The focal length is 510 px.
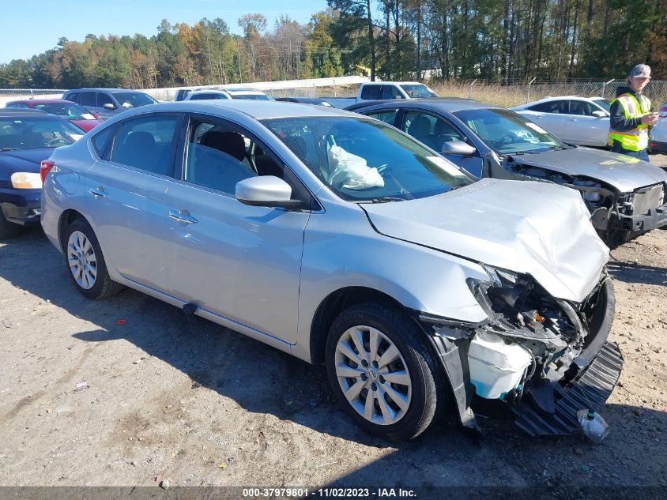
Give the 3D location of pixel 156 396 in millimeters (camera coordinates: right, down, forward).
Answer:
(-1166, 970, 3392)

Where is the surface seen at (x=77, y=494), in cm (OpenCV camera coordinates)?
(-128, 123, 257)

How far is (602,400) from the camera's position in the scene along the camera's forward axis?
2872 mm

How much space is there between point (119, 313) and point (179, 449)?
211 centimetres

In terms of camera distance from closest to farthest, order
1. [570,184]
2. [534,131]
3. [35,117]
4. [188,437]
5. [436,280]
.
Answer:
[436,280] < [188,437] < [570,184] < [534,131] < [35,117]

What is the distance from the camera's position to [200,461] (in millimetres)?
2792

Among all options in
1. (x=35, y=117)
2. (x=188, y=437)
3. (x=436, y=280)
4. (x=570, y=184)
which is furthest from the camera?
(x=35, y=117)

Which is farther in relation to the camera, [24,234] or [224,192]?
[24,234]

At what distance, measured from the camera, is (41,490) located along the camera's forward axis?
2.60 metres

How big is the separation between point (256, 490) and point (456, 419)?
1.24m

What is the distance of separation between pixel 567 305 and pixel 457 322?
2.52 ft

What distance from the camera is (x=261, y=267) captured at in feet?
10.4

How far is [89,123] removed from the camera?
13.0m

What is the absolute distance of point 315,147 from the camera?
3.43m

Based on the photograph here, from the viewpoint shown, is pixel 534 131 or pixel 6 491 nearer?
pixel 6 491

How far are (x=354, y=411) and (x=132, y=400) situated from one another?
148cm

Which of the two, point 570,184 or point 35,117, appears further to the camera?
point 35,117

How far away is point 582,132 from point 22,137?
44.4 feet

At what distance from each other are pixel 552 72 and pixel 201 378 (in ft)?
157

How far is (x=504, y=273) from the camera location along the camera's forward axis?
2587mm

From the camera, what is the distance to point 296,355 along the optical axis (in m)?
3.23

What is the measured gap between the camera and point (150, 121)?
420 cm

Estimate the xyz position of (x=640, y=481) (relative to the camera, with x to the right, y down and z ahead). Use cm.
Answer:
(153, 115, 256)
